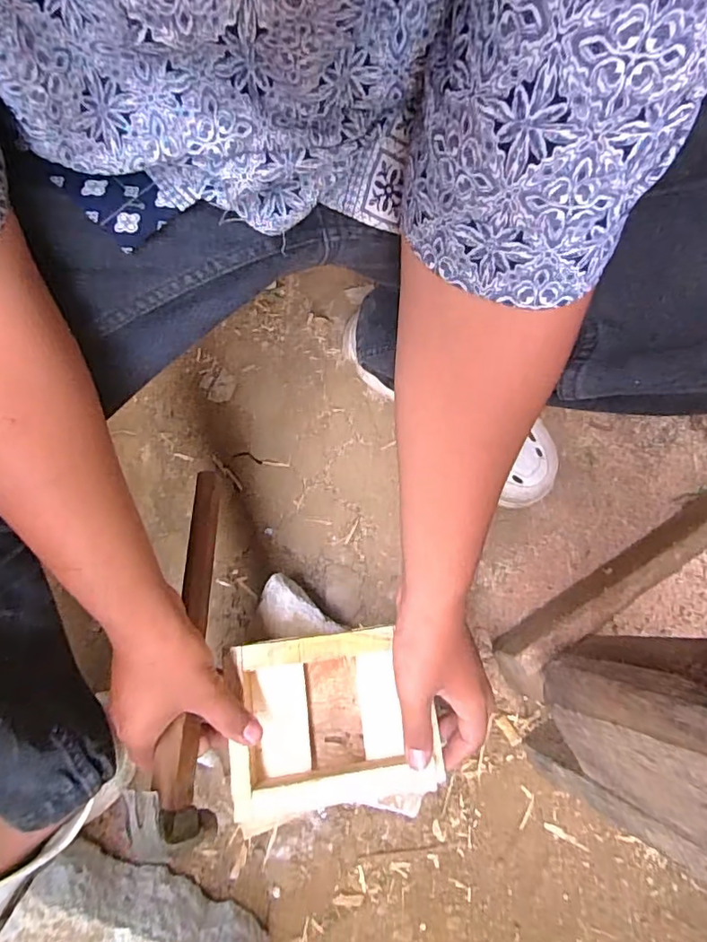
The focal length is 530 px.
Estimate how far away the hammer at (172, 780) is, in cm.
41.9
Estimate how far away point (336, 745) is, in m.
0.399
